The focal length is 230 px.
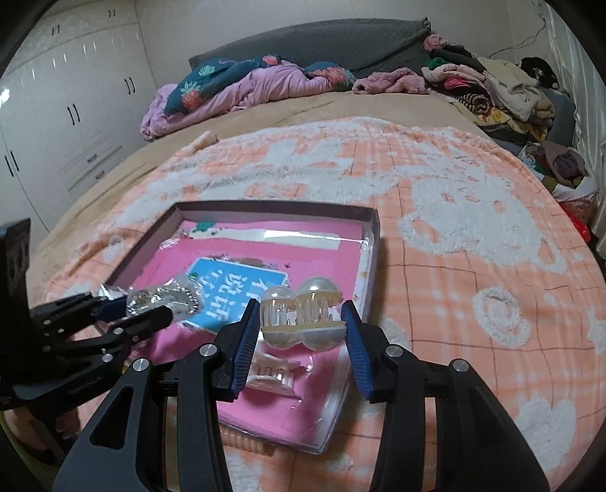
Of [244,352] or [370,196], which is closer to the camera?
[244,352]

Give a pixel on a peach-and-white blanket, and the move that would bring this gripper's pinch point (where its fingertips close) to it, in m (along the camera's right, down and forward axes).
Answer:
(473, 212), offset (0.238, -0.087, 0.125)

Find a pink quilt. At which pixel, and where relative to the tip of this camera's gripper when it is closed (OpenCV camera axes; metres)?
[235,94], offset (-0.406, -0.983, 1.031)

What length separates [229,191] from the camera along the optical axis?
0.391m

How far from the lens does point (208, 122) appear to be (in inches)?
44.38

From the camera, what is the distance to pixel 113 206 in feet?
1.754

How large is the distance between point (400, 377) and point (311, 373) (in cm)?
11.6

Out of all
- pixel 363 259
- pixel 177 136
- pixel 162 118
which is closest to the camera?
pixel 363 259

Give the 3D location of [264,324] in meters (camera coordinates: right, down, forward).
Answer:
(-0.018, 0.038, 0.111)

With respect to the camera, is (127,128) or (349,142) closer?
(349,142)

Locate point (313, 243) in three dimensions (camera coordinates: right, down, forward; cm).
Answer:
(1.4, -0.6, 26.3)

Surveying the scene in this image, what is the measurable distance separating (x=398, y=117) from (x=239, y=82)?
1.063m

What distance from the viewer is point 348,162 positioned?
405 mm

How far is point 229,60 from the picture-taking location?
119.5 cm

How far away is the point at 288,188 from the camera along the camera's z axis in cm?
36.3

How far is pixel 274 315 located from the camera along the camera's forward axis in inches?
4.32

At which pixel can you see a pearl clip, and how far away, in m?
(303, 318), 0.102 m

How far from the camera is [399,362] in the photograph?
7.0 centimetres

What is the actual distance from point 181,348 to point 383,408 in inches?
7.23

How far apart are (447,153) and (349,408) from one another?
49.0 cm
